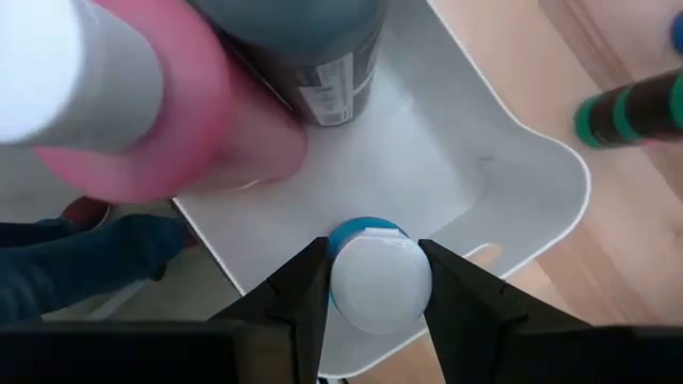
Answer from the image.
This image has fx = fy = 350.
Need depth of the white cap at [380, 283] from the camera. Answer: 8.9 cm.
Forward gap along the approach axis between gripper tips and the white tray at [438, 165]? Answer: 10.7 cm.
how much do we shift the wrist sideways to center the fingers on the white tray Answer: 4.7 cm to the right.
